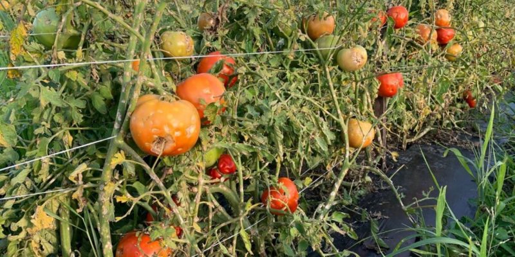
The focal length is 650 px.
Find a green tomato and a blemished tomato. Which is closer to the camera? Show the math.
Green tomato: at (49, 29), depth ≈ 95.0 cm
Blemished tomato: at (165, 126), depth ≈ 84.0 cm
Comparison: 84.0 < 95.0
Closer: blemished tomato
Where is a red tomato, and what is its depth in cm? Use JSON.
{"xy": [224, 69], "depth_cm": 107.5}
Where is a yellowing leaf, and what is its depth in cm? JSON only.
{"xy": [17, 40], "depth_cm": 92.3}
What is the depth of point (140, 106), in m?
0.855
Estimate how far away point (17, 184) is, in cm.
95.1
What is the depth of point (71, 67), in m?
0.931
